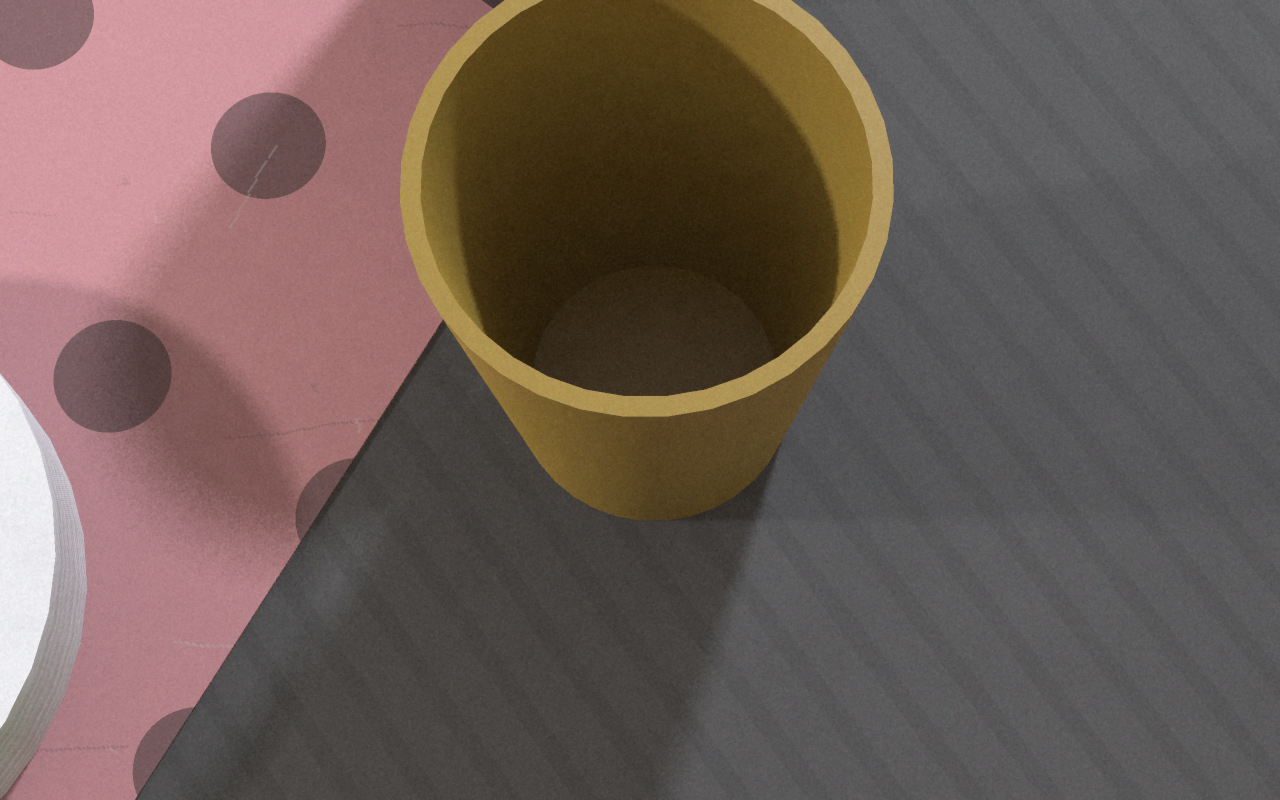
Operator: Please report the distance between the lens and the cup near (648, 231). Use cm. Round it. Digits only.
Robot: 46
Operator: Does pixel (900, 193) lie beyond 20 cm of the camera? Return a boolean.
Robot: True
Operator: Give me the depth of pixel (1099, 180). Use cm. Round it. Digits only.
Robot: 48
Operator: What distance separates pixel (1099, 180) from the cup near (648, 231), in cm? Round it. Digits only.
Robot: 9
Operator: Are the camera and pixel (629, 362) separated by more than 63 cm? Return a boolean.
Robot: False
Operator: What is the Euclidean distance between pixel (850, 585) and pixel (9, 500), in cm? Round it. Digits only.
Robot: 15
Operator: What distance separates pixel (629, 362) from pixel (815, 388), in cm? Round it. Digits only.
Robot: 3
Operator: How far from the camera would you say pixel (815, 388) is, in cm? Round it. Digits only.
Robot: 47
